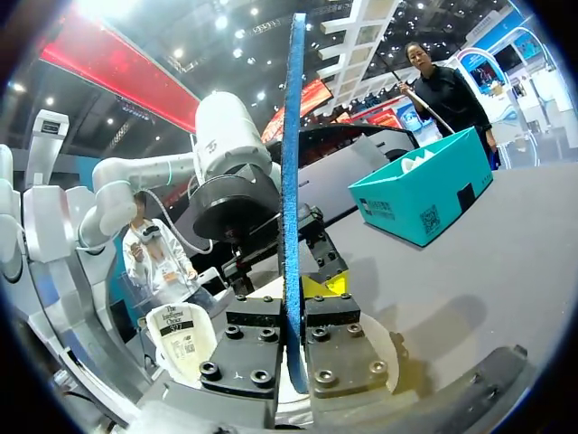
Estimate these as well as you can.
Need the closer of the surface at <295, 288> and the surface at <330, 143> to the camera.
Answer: The surface at <295, 288>.
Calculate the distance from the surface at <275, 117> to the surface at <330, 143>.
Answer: 435.9 cm.
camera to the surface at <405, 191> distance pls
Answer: 28.4 cm.
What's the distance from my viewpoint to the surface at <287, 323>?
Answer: 8.1 cm.
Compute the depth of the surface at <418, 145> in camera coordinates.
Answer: 242.5 cm.
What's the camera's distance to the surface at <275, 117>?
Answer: 620.2 cm.
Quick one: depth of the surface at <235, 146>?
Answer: 21.9 cm.
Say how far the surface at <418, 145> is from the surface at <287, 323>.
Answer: 327.4 cm.
